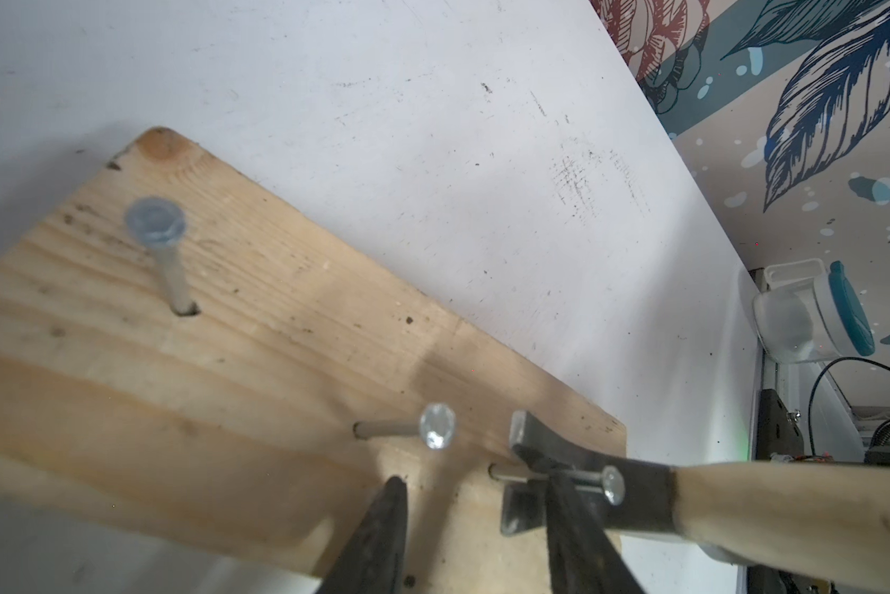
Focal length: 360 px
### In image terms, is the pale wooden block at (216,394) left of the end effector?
yes

